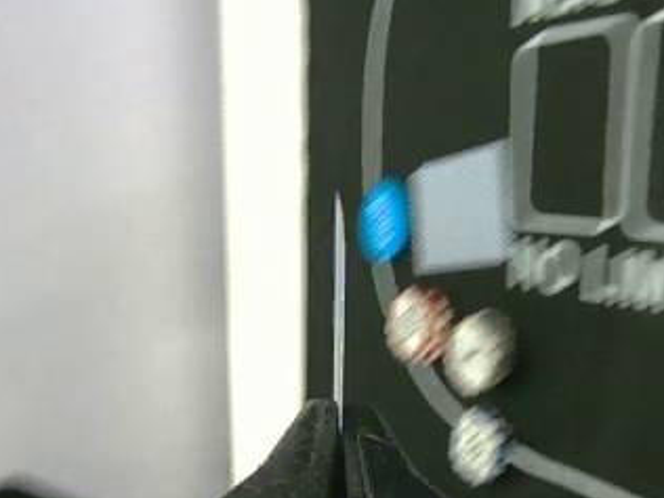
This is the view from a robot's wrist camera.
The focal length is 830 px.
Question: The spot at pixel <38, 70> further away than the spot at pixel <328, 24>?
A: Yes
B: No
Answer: A: Yes

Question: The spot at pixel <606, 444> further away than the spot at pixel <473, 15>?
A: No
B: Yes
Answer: A: No

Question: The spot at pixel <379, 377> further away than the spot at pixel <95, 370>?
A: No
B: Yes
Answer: A: No

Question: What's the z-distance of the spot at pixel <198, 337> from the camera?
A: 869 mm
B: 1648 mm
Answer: A: 869 mm

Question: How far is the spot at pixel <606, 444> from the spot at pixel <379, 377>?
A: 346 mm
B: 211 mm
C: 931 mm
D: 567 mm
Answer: B: 211 mm

